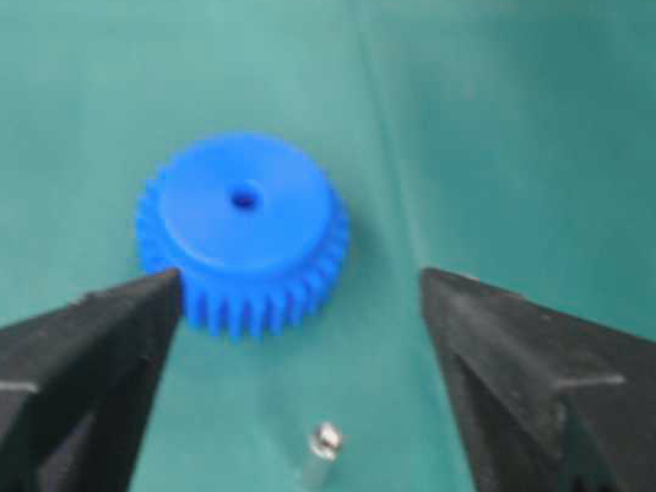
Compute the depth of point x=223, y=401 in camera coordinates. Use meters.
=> The camera is 0.324 meters from point x=223, y=401.
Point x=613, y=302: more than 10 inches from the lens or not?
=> Yes.
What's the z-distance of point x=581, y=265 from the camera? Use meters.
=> Roughly 0.385 meters from the viewpoint.
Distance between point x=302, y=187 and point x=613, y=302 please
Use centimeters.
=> About 15.6 centimeters apart.
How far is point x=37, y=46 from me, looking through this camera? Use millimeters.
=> I'd say 417 millimeters.
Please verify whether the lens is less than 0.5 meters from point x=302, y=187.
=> Yes.
